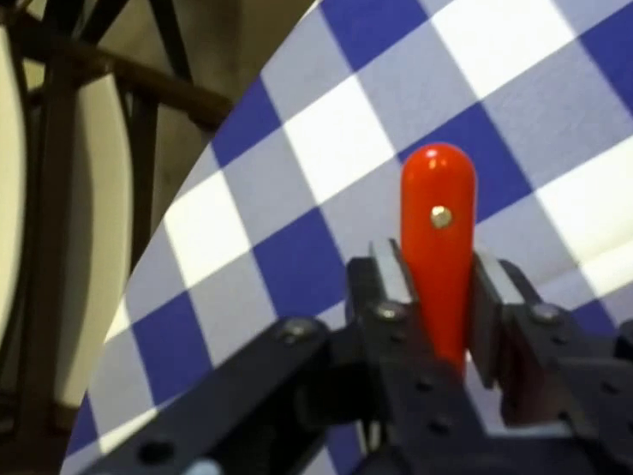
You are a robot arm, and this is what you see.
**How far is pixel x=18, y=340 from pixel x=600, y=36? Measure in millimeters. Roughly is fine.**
730

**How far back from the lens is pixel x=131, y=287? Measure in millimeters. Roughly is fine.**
336

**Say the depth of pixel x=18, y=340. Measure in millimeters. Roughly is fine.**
759

